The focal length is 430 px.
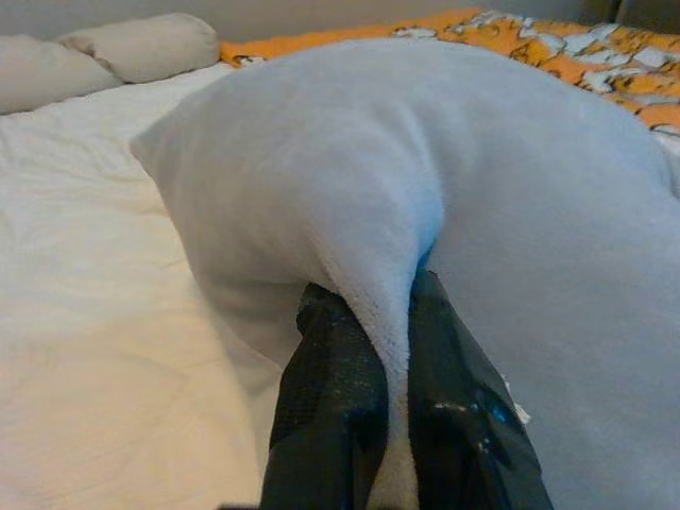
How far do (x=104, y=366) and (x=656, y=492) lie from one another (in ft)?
1.22

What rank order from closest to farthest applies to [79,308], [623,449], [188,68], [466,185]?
[623,449]
[466,185]
[79,308]
[188,68]

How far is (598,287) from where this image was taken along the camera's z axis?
0.332ft

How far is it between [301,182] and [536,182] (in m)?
0.07

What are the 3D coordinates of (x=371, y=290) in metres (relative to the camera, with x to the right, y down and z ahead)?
(0.004, 0.005, 0.069)

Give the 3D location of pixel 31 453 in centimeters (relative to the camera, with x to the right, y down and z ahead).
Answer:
(-21.4, 13.2, 29.8)

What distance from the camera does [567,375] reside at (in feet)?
0.30

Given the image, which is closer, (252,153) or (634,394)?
(634,394)

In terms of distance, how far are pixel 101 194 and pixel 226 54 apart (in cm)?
58.2

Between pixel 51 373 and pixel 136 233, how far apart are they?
0.19 metres

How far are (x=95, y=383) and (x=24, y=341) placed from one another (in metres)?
0.09

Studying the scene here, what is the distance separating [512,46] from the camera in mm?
947

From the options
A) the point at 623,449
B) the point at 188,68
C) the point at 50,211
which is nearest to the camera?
the point at 623,449

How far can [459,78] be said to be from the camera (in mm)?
143

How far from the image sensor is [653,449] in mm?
83

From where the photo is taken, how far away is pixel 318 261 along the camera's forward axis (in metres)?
0.08

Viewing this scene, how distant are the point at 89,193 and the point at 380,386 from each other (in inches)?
24.09

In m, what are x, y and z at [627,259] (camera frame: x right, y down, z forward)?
(0.067, 0.000, 0.104)

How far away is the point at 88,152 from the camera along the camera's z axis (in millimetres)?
658

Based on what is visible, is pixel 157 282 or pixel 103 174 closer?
pixel 157 282

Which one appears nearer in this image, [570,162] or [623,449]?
[623,449]

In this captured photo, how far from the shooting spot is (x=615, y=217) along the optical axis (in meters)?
0.11

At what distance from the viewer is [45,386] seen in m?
0.34
